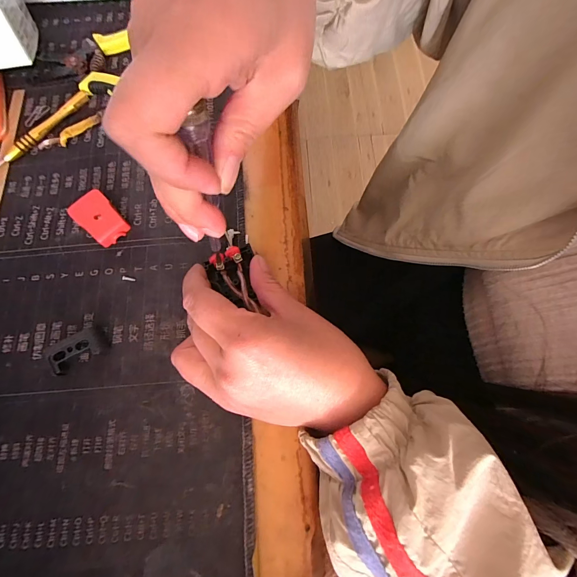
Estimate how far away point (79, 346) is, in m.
0.217
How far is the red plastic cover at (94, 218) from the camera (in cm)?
25.3
